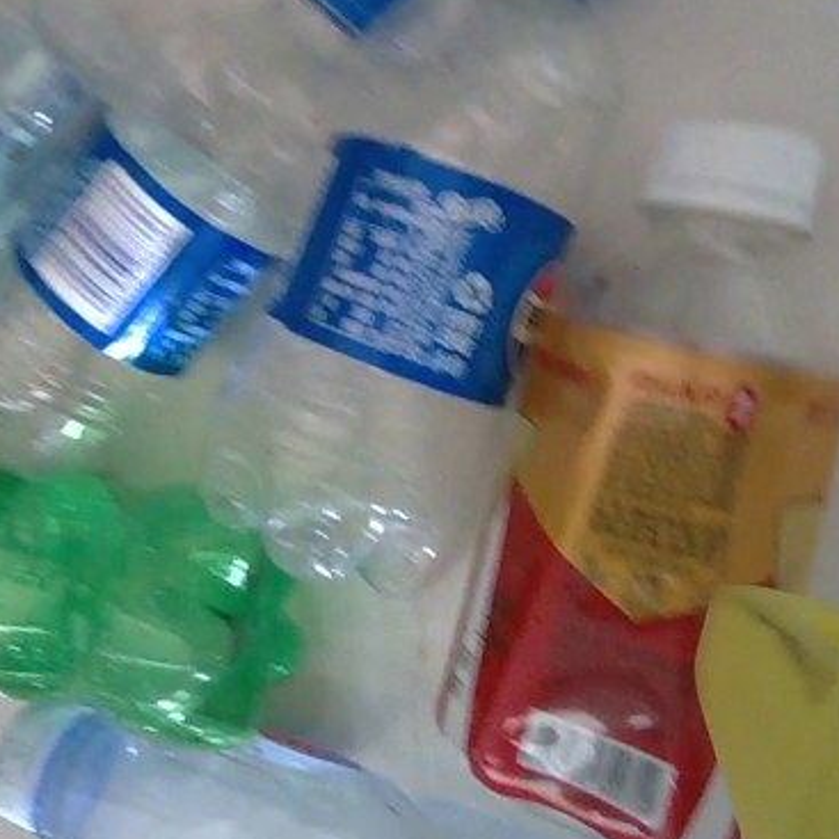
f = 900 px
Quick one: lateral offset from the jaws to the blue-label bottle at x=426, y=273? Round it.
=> 2 centimetres right
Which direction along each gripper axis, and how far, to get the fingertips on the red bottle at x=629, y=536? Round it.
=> 5 centimetres right, 3 centimetres down and 5 centimetres forward
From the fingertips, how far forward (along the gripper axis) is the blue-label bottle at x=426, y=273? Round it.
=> 9 centimetres
